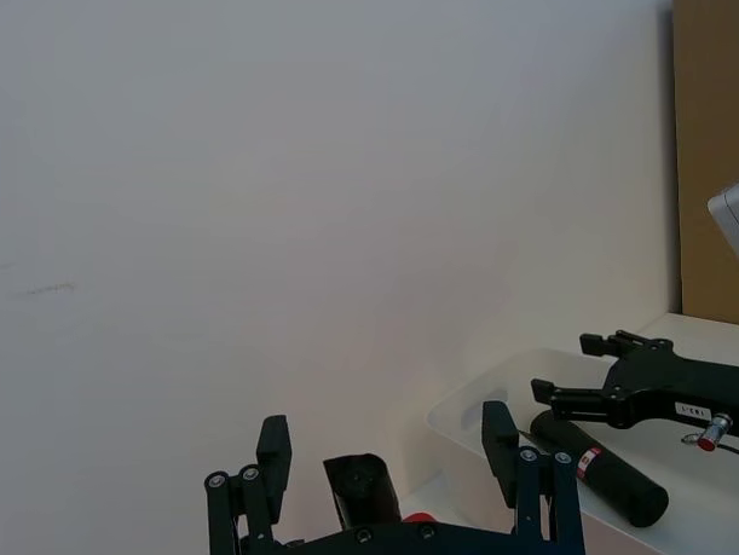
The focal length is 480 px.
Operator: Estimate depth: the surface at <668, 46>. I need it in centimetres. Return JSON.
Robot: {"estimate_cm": 74.6}
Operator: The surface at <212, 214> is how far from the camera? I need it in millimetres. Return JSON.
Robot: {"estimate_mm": 401}
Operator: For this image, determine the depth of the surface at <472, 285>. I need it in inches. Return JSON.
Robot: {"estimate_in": 22.8}
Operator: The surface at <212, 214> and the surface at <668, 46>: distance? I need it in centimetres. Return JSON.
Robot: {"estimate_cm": 76.6}
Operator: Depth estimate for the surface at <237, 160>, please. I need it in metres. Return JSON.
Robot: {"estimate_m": 0.407}
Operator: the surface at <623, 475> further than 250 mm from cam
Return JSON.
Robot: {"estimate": true}
